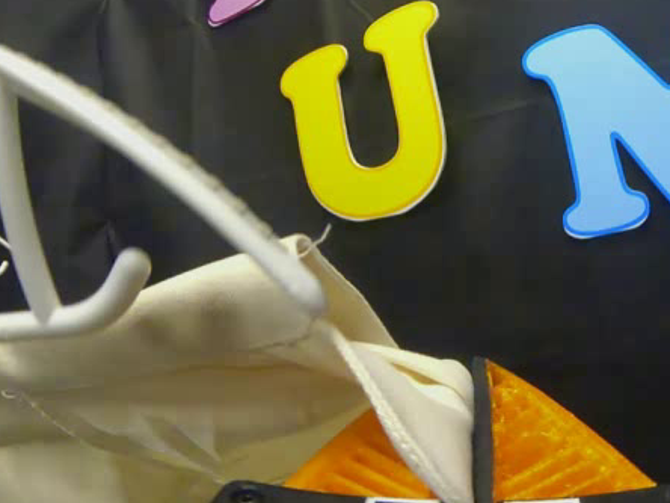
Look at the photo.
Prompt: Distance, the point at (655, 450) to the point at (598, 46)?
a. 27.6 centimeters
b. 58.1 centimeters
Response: b.

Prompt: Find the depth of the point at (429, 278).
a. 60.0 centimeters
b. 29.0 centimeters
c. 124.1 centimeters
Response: a.

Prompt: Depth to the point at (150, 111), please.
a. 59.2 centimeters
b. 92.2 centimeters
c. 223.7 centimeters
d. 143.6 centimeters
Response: b.

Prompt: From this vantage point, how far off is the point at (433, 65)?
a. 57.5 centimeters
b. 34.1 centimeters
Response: a.

